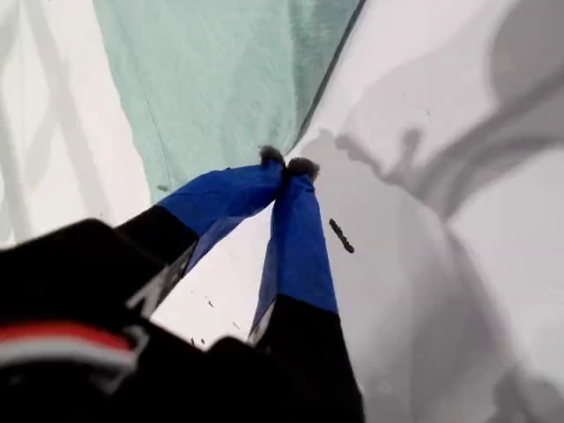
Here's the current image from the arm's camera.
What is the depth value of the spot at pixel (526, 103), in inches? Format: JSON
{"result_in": 6.1}
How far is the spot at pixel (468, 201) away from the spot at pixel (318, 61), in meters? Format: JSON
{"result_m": 0.095}
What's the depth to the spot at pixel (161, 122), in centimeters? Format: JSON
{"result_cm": 29.7}
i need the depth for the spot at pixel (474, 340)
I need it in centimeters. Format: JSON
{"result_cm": 17.3}
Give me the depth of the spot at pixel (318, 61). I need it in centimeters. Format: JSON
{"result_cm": 20.7}
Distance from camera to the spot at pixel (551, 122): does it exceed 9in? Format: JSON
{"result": false}
